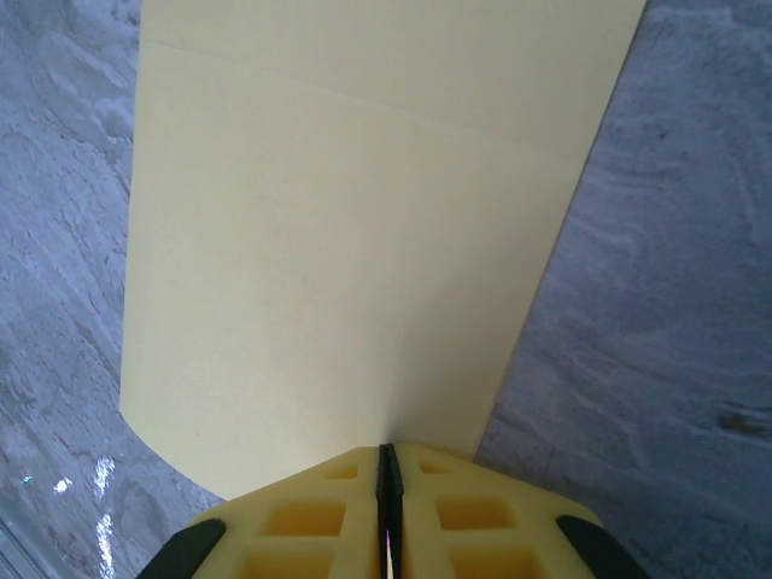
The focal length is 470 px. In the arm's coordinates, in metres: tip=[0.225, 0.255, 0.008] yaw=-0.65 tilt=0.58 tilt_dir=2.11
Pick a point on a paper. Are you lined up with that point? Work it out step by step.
Paper: at (357, 168)
Going straight down, the gripper lands at: (394, 467)
Error right in the picture: about -0.006 m
Error up in the picture: about 0.057 m
Picture right, in the arm's axes = (cos(yaw), sin(yaw)) = (cos(-0.65), sin(-0.65)) = (0.796, -0.605)
Picture up, in the arm's axes = (-sin(yaw), cos(yaw)) = (0.605, 0.796)
Move = error right * picture right + error up * picture up = -0.006 * (0.796, -0.605) + 0.057 * (0.605, 0.796) = (0.030, 0.049) m
New position = tip + move = (0.225, 0.255) + (0.030, 0.049) = (0.255, 0.304) m
Distance to move = sqrt(0.030^2 + 0.049^2) = 0.057 m
Lined up (within 0.02 m)? 0.057 >= 0.02, so no
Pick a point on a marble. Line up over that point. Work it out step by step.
Marble: at (633, 409)
Going straight down, the gripper lands at: (394, 467)
Error right in the picture: about 0.041 m
Error up in the picture: about 0.022 m
Picture right, in the arm's axes = (cos(yaw), sin(yaw)) = (cos(-0.65), sin(-0.65)) = (0.796, -0.605)
Picture up, in the arm's axes = (-sin(yaw), cos(yaw)) = (0.605, 0.796)
Move = error right * picture right + error up * picture up = 0.041 * (0.796, -0.605) + 0.022 * (0.605, 0.796) = (0.046, -0.007) m
New position = tip + move = (0.225, 0.255) + (0.046, -0.007) = (0.271, 0.248) m
Distance to move = sqrt(0.046^2 + (-0.007)^2) = 0.047 m
Lined up before moving (within 0.02 m)? 0.047 >= 0.02, so no
